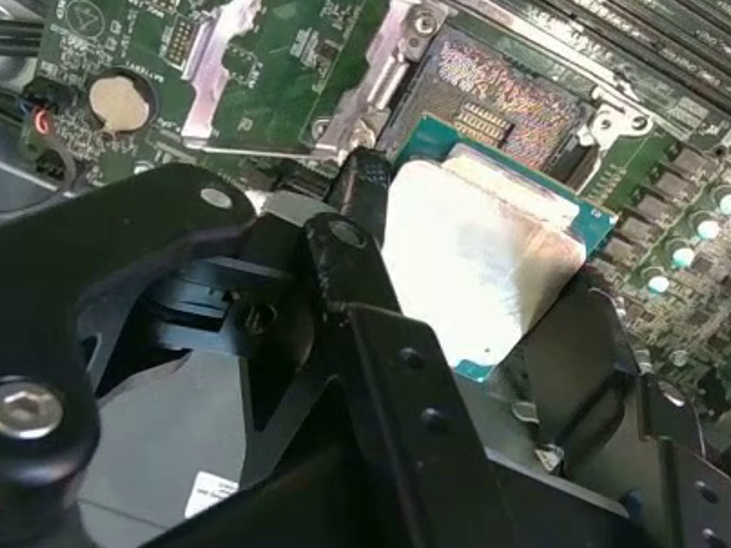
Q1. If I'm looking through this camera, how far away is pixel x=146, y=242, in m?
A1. 0.089 m, roughly.

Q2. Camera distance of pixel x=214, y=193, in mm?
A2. Somewhere near 105 mm.

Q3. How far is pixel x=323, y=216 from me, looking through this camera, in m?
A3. About 0.115 m.

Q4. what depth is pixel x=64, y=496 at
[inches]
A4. That's 2.4 in.

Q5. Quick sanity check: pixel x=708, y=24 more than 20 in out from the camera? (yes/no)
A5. no

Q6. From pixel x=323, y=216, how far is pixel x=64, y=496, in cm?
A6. Around 6.2 cm, point to point.

